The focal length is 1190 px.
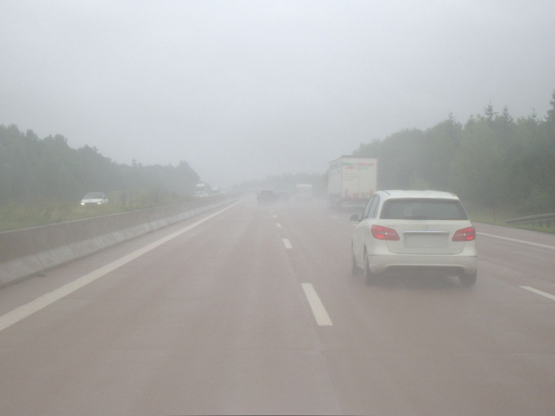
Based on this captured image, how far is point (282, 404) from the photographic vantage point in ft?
28.3

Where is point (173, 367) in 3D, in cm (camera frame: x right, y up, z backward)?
(-89, -136, -1019)

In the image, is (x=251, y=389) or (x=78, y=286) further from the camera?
(x=78, y=286)

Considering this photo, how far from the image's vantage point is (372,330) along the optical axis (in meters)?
17.2

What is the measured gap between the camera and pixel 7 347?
11.5 m

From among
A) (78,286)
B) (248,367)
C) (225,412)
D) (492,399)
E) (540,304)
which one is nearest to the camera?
(225,412)

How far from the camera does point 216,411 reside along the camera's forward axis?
827cm

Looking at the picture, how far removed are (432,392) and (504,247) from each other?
8.23 metres

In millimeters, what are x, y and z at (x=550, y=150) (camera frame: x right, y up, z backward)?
(11141, 2315, -48618)

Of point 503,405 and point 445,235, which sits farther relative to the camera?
point 445,235

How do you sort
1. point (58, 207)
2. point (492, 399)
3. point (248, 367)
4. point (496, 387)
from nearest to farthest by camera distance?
point (492, 399)
point (496, 387)
point (248, 367)
point (58, 207)

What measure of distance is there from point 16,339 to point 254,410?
4.37 meters

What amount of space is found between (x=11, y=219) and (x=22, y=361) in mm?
11122

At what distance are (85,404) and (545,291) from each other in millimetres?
11605

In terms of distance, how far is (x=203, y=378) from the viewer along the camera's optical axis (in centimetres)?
966

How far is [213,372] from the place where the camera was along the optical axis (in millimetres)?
9898

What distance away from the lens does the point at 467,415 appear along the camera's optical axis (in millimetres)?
8402

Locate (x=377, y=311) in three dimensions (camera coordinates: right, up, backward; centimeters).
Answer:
(142, -146, -1693)

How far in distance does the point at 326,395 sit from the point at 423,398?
2.43ft

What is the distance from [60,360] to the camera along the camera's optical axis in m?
10.6

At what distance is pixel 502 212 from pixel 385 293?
80.0 inches

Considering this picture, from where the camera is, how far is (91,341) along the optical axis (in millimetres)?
11721

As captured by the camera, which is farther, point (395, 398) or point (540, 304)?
point (540, 304)
